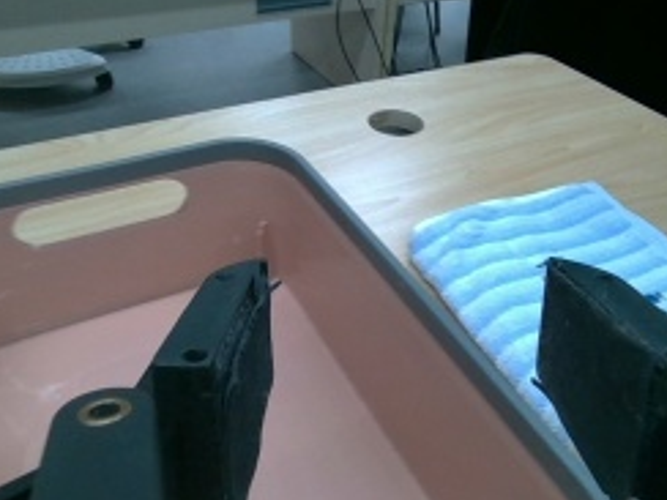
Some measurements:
1. Where along the depth axis is the point at <586, 301>, counting from the camera? I need it in inches.
approximately 3.4 inches
2. Depth difference? the point at <200, 244> vs. the point at <455, 383>. I need it in inches.
approximately 4.7 inches
3. Of the point at <176, 449> and the point at <187, 228>, which one is farther from the camera?
the point at <187, 228>
4. What's the distance to the point at <444, 457> from the camera position? I need it in inches.
approximately 9.1 inches
5. What's the distance to the point at <493, 293> from the camera position? I need it in inches.
approximately 13.0 inches
6. How long would a straight line from the point at <187, 228> to the point at <493, 293> be? I need it in inches.
approximately 6.8 inches
